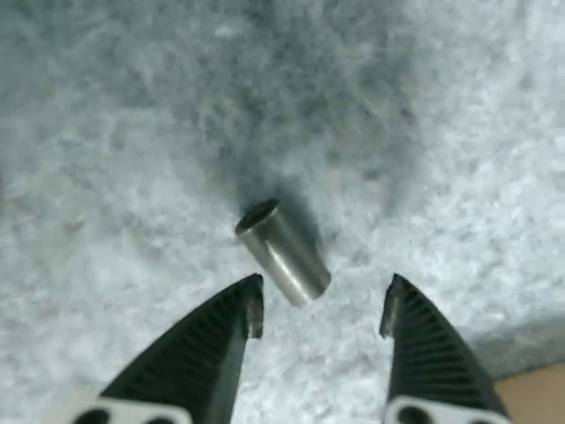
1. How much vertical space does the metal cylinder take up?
~0.025 m
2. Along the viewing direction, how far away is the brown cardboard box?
~0.167 m
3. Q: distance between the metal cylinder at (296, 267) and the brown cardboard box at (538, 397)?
~0.127 m
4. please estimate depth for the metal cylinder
~0.121 m
